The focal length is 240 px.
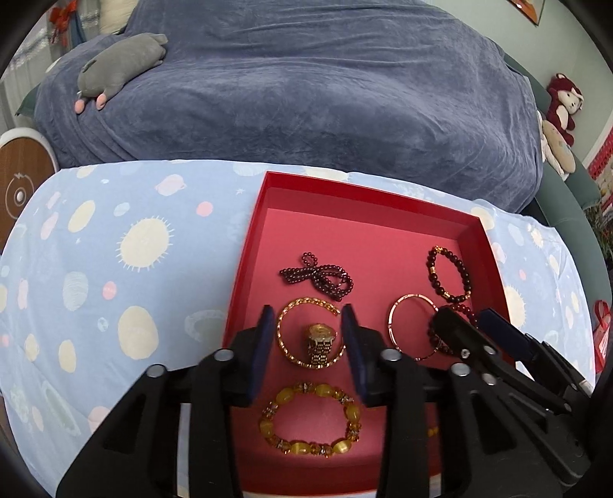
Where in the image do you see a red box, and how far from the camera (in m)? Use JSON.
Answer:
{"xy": [245, 268], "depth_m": 0.166}

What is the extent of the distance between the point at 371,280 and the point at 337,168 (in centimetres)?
58.6

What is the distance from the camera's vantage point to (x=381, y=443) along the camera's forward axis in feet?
0.437

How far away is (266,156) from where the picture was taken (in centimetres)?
67.2

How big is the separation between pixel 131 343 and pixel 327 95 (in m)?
0.690

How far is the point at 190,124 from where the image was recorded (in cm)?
55.9

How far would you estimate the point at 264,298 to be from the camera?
0.189m

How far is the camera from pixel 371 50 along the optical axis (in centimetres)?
67.0

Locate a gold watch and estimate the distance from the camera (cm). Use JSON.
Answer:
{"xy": [321, 343], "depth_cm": 15.7}

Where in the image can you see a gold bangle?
[291,310]

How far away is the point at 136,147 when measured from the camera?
0.570 m

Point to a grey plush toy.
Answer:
(123, 65)

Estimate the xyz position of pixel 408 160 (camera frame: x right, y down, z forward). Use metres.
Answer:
(0.332, -0.287, 0.677)

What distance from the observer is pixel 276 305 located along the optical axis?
18.8 centimetres

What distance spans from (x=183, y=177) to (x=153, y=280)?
0.138 metres

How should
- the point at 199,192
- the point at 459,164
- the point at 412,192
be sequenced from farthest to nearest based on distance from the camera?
the point at 459,164
the point at 412,192
the point at 199,192

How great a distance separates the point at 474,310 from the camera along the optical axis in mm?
204

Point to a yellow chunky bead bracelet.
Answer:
[310, 420]

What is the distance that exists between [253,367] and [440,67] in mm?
1197

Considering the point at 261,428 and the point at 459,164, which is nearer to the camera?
the point at 261,428

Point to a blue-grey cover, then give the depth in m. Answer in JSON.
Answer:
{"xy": [307, 77], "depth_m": 0.583}

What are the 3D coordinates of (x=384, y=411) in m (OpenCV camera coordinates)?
(0.062, 0.131, 0.150)
